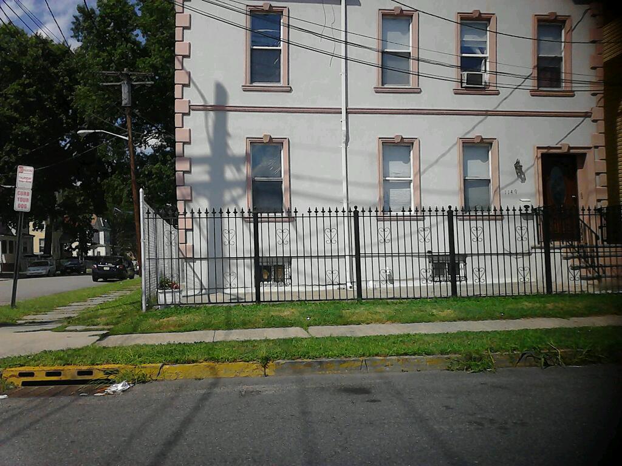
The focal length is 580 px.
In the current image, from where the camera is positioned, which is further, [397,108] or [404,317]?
[397,108]

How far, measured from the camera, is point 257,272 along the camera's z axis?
39.5 ft

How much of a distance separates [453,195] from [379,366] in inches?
335

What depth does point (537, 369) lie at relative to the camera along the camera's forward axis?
24.3 ft

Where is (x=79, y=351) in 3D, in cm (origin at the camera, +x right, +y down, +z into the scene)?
(-315, 162, 793)

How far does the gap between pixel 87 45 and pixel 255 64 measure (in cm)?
1892

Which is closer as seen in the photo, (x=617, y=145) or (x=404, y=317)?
(x=404, y=317)

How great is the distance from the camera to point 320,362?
7.32 meters

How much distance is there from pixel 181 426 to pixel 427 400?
2479mm

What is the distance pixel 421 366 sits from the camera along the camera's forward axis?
7430 mm

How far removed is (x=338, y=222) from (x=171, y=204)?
15.6 metres

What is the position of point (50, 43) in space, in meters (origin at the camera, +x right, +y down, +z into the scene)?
(-16.48, -11.98, 36.88)

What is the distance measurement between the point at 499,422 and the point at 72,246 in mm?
77979

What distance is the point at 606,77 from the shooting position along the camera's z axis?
15.3m

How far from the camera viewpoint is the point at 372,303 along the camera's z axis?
1205cm

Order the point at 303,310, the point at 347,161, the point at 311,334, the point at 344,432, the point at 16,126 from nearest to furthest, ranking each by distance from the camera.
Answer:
the point at 344,432 < the point at 311,334 < the point at 303,310 < the point at 347,161 < the point at 16,126

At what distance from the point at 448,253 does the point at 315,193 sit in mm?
3577

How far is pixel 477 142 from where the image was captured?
595 inches

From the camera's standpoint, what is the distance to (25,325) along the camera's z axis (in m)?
11.4

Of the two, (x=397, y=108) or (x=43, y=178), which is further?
(x=43, y=178)

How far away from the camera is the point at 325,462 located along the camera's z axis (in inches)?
173

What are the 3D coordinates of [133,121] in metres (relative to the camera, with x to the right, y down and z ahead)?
(-9.23, -5.79, 30.25)

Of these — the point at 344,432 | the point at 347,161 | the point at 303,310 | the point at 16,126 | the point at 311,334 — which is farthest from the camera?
the point at 16,126
